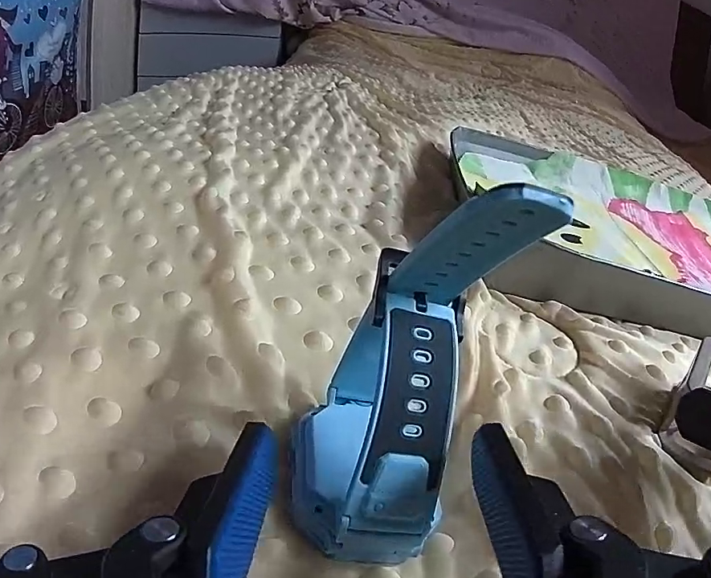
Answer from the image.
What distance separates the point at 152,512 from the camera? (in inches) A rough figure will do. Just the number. 4
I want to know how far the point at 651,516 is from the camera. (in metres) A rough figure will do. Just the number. 0.13
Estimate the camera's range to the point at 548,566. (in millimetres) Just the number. 65
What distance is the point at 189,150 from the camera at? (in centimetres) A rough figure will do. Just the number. 30
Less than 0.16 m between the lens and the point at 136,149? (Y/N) N
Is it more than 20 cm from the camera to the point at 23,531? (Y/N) N
